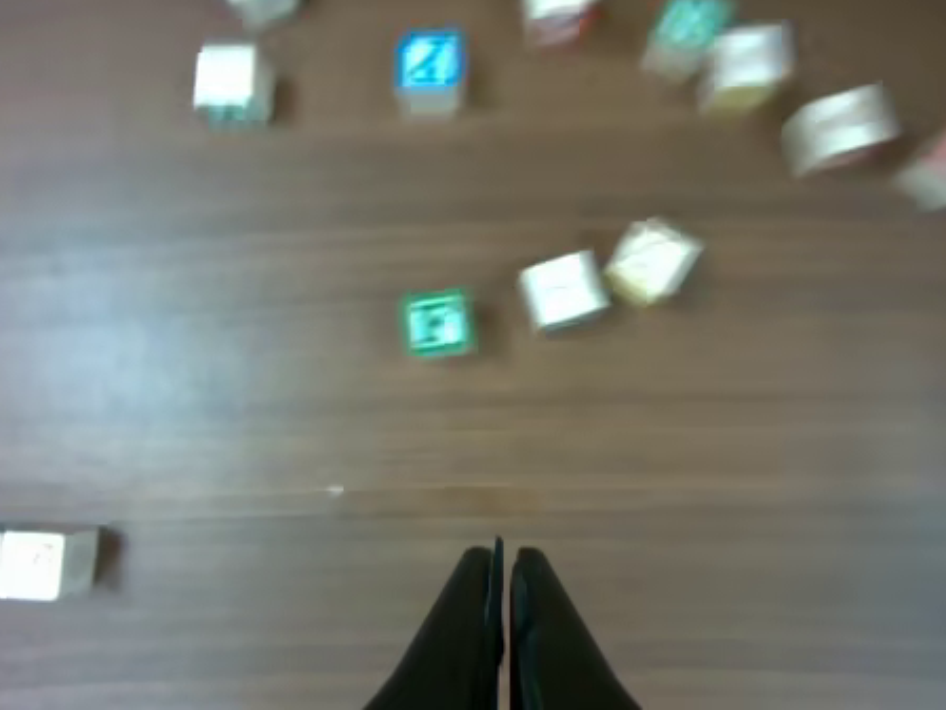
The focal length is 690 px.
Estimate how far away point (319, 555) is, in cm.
34.7
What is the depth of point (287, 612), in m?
0.343
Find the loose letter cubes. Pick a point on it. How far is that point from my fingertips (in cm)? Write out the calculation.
Where the fingertips would meet: at (504, 579), depth: about 9.5 cm
Loose letter cubes: at (563, 287), depth: about 33.6 cm
Ahead = object depth - fingertip depth = 33.6 - 9.5 = 24.1 cm
Right of the fingertips: about 2.9 cm
Down from the fingertips: about -5.5 cm
Total distance = sqrt(ahead^2 + right^2 + down^2) = sqrt(24.1^2 + 2.9^2 + (-5.5)^2) = 24.9 cm
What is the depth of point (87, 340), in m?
0.364
